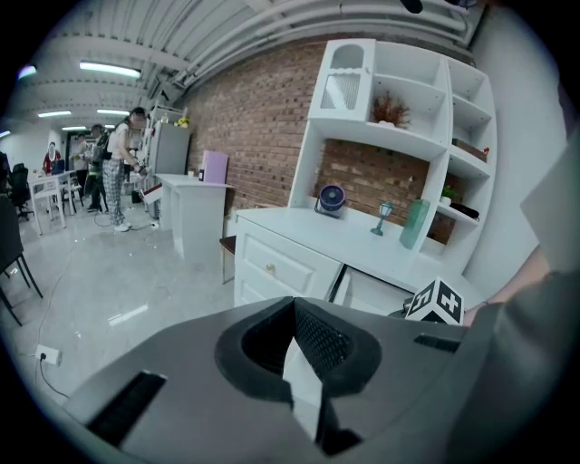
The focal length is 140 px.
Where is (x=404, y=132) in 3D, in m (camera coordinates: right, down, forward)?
(0.498, -0.432, 0.424)

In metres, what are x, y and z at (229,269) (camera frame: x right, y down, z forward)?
(-0.613, 0.390, 1.263)

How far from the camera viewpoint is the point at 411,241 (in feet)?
1.751

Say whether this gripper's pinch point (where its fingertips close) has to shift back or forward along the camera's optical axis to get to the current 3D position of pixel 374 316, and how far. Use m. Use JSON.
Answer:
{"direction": "back", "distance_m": 0.045}

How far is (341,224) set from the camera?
684 mm

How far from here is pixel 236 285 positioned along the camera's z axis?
1.923 feet

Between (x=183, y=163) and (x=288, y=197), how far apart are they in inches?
78.72

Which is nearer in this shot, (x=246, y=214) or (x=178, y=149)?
(x=246, y=214)

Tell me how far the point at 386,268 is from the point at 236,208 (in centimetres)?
145.7

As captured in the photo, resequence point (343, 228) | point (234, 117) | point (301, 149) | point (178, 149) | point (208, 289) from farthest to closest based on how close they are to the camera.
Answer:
1. point (178, 149)
2. point (234, 117)
3. point (208, 289)
4. point (301, 149)
5. point (343, 228)

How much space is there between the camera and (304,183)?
822mm

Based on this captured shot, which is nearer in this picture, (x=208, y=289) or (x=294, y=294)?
(x=294, y=294)

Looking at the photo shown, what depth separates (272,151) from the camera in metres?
1.105

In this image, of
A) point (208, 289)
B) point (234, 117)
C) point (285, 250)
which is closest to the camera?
point (285, 250)

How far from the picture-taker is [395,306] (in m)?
0.301

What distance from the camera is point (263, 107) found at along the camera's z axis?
1.046 m

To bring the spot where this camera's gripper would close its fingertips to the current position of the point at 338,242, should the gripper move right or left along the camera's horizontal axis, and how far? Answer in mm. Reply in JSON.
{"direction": "right", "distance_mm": 138}

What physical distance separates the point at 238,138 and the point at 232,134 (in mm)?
137

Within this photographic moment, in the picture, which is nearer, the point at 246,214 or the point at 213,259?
the point at 246,214

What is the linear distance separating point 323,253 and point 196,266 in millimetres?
1322

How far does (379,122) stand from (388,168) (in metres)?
0.300

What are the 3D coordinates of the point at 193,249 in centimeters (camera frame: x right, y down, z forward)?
(-97.5, 19.2, 118.6)

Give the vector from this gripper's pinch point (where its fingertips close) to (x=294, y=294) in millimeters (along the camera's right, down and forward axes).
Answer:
(3, 152, 307)

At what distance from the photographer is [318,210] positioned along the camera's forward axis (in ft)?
2.738

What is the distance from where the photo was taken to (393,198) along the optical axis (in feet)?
2.465

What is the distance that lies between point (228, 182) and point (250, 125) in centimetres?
65.6

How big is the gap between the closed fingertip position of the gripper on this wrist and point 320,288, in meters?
0.292
